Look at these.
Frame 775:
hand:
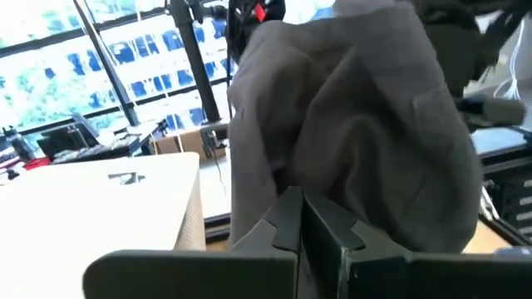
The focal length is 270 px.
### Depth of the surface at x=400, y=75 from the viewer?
approximately 106 millimetres

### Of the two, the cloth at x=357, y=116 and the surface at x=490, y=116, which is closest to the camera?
the cloth at x=357, y=116

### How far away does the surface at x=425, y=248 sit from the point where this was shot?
approximately 116 millimetres

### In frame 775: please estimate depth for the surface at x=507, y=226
approximately 441 millimetres

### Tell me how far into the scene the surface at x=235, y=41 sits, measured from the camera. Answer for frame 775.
approximately 407 millimetres

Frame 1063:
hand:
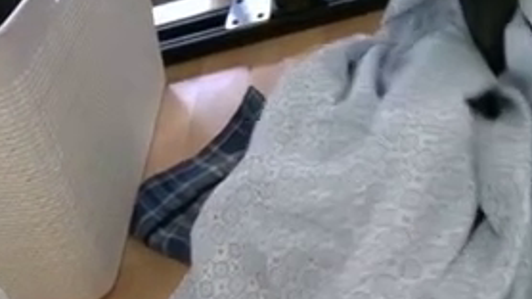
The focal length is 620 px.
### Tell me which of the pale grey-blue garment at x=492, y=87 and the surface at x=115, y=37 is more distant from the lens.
the surface at x=115, y=37

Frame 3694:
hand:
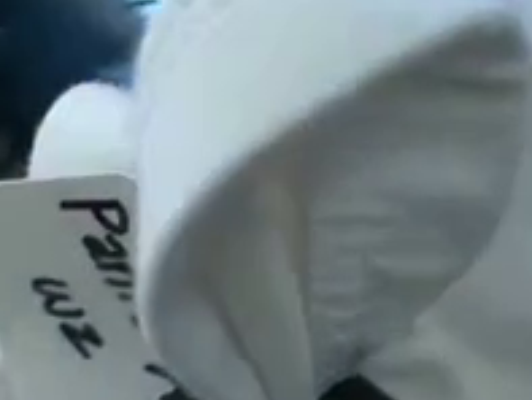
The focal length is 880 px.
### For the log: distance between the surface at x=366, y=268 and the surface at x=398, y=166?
approximately 11 millimetres

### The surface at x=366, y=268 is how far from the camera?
approximately 95 millimetres

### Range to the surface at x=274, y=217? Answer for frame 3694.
approximately 87 millimetres

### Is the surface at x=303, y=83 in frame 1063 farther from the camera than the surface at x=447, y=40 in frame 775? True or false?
true

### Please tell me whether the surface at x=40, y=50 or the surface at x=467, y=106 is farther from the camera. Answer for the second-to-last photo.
the surface at x=40, y=50

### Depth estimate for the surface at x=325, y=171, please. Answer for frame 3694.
approximately 89 millimetres

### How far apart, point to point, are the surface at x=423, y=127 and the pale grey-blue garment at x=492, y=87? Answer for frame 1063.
approximately 36 millimetres

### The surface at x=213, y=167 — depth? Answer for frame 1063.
approximately 537 millimetres

